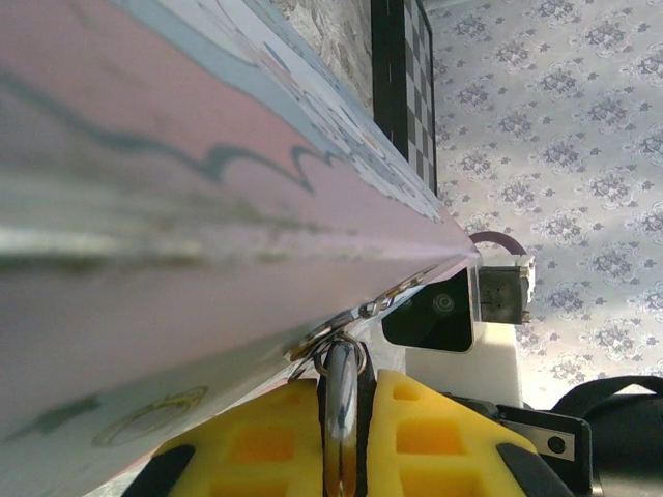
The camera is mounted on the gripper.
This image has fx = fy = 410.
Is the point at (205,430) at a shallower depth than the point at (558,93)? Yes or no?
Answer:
yes
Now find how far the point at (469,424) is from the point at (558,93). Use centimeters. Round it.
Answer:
Close to 71 centimetres.
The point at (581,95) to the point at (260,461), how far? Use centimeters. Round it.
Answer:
approx 74 centimetres
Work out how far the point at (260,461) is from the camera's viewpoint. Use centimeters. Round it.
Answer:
Maybe 6 centimetres.
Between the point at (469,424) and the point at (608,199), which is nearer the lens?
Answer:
the point at (469,424)
